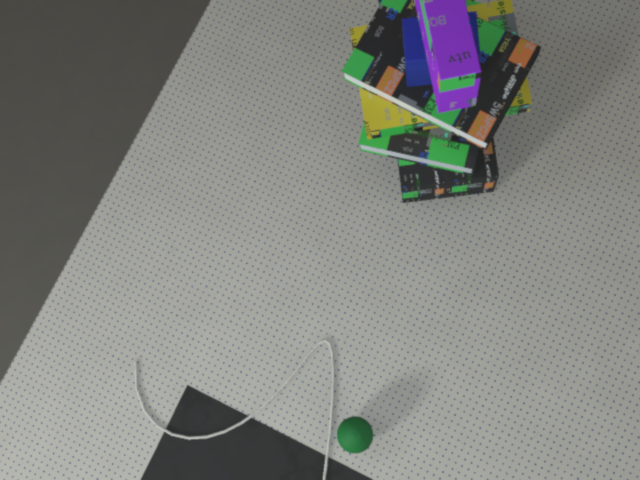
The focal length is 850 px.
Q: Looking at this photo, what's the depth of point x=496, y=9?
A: 0.95 meters.
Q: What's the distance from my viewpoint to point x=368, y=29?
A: 0.94 meters.
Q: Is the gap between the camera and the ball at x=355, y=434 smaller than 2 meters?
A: Yes.
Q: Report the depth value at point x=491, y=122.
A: 0.90 meters.
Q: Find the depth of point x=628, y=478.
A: 0.97 meters.
